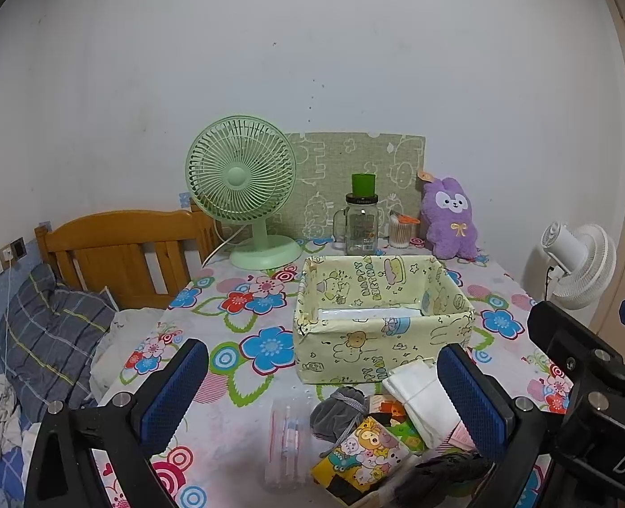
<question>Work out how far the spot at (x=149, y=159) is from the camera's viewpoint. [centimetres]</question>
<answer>67.9 cm.</answer>
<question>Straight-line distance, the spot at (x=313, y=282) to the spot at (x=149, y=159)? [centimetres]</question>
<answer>65.0 cm.</answer>
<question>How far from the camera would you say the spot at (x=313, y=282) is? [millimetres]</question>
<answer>388 mm.</answer>
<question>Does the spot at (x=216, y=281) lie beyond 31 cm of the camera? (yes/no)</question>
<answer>Yes.</answer>
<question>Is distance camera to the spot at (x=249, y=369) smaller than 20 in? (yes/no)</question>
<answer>Yes.</answer>
